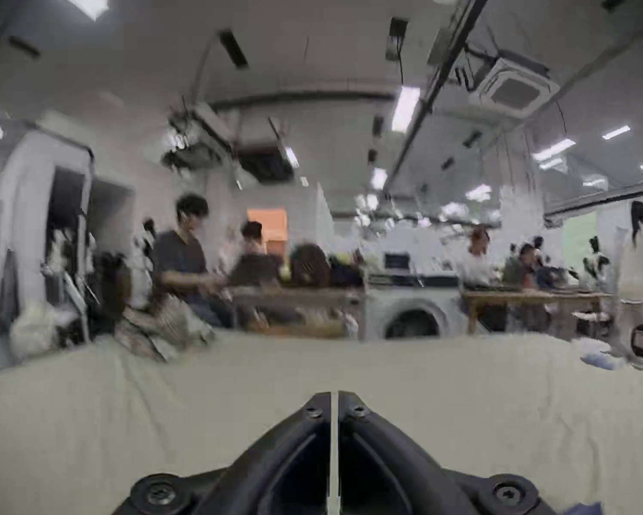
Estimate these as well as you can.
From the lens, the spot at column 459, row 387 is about 0.48 meters away.
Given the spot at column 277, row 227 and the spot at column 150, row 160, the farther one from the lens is the spot at column 277, row 227.
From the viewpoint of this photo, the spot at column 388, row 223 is 7.56 meters away.
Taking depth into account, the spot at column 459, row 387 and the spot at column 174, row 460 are 0.61 meters apart.
